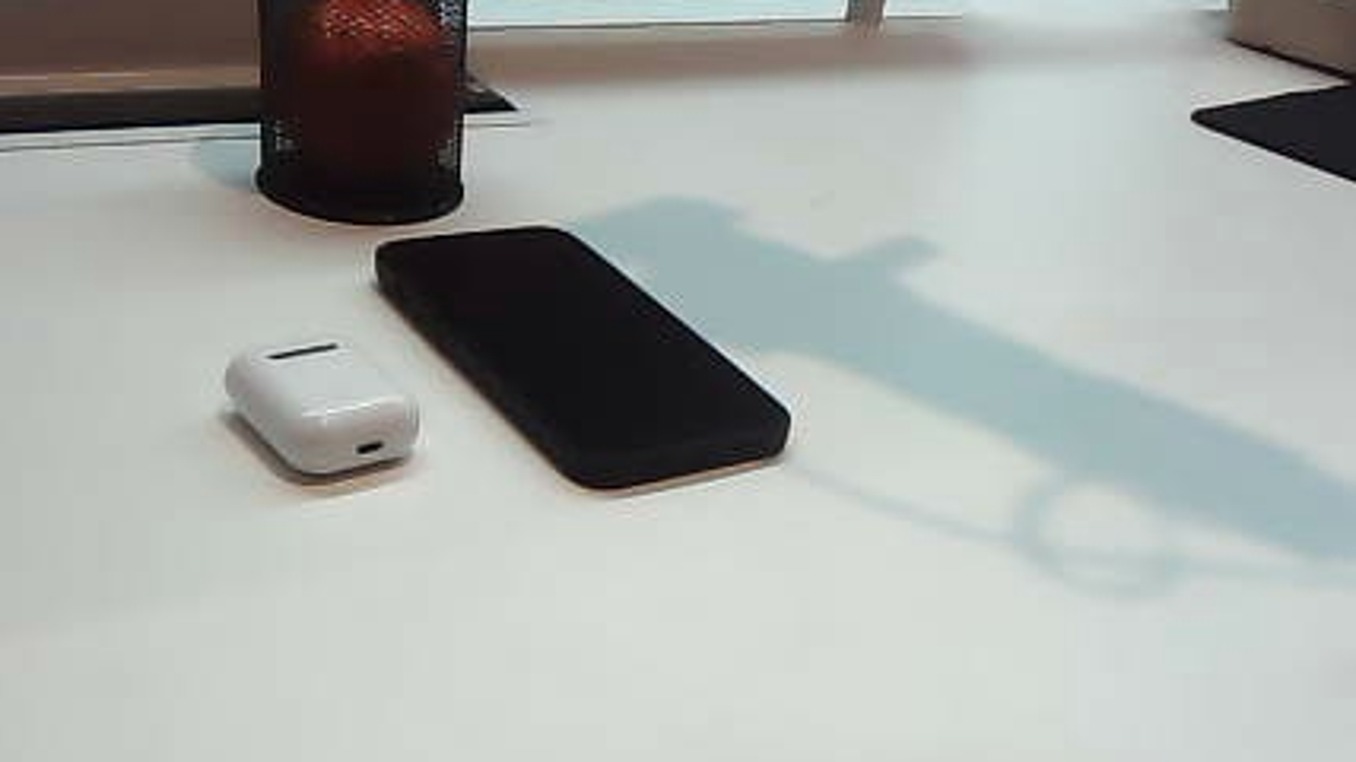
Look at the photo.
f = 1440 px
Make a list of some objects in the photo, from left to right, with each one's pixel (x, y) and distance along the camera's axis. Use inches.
1. white earbud case: [322, 407]; 15.8 in
2. black smartphone: [604, 379]; 18.0 in

